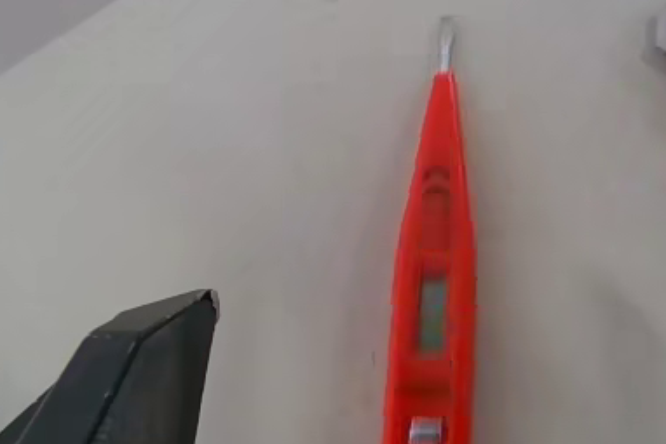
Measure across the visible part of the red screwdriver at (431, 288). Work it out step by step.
True size ≈ 1.7 cm
Edge pixels: (390, 287), (474, 291)
Size in the image = sqrt((474 - 390)^2 + (291 - 287)^2) = 84 px
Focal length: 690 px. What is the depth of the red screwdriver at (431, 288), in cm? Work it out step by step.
Distance from the camera = focal length * true size / size in the image = 690 * 1.7 / 84 = 14.0 cm
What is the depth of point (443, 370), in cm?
13.4
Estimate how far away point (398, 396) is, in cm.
13.4
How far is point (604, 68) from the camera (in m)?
0.163
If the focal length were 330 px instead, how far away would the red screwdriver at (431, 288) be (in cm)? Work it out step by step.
Distance from the camera = focal length * true size / size in the image = 330 * 1.7 / 84 = 6.7 cm
